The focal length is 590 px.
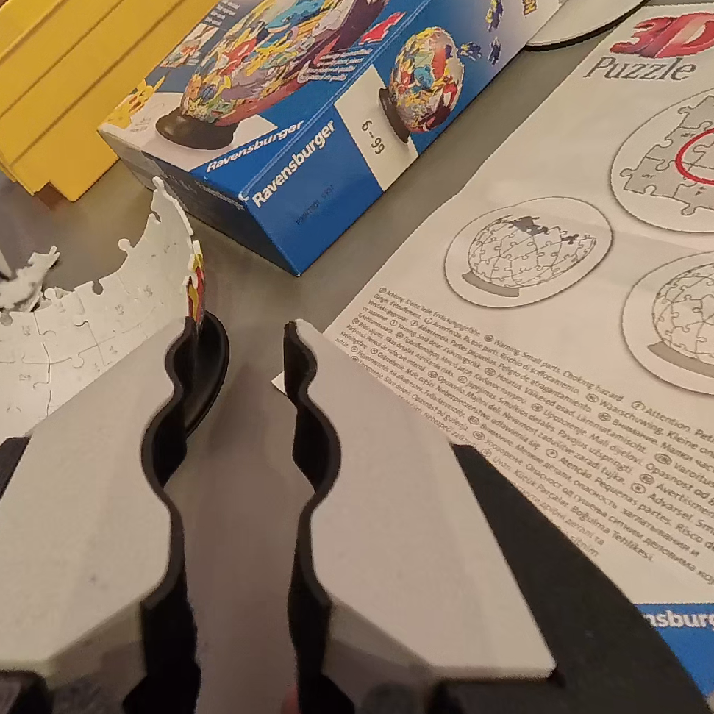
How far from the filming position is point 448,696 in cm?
6.4

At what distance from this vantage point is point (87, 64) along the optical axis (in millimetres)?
386

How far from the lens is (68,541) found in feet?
0.23

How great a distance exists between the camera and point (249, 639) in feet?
0.54

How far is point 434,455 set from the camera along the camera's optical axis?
3.76 inches

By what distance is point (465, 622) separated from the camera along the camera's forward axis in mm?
70

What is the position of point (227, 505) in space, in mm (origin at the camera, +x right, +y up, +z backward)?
(-47, -52, -197)

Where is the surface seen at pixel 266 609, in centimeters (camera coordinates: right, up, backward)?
(-2.8, -7.5, -16.9)

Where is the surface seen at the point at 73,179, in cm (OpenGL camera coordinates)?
(-21.5, 13.2, -41.4)

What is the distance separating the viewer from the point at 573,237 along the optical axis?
0.21 m

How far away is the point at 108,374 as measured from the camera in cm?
10.2

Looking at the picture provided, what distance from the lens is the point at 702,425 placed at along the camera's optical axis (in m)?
0.16
